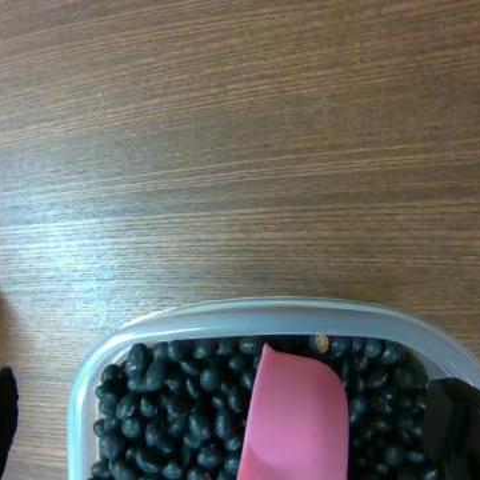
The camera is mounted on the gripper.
(1) how far ahead of the gripper tips is the pink scoop along its axis
Round it. Reply in plain English.
Solution: 3 cm.
(2) Must the end effector translate rightward to align with the pink scoop?
Solution: Yes.
(3) Along the approach axis only, how far from the fingertips to the bowl at [292, 315]? Round it. Reply in plain English.
Solution: Roughly 6 cm ahead of the tips.
(4) In this picture, the bowl at [292, 315] is left of the gripper or right? Reply in plain English.
Solution: Confirmed: right.
